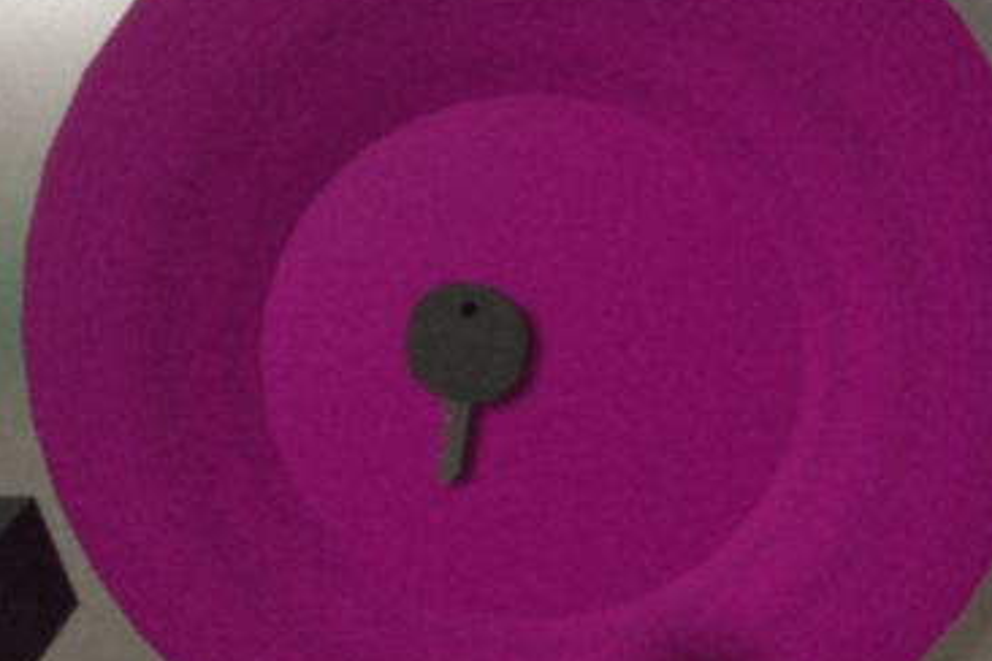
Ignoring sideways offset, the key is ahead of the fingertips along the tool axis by 8.1 centimeters.
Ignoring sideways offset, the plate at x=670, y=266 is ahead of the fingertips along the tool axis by 8.9 centimeters.
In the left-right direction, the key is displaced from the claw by 1.6 centimeters left.
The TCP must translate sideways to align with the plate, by 2.9 centimeters right.
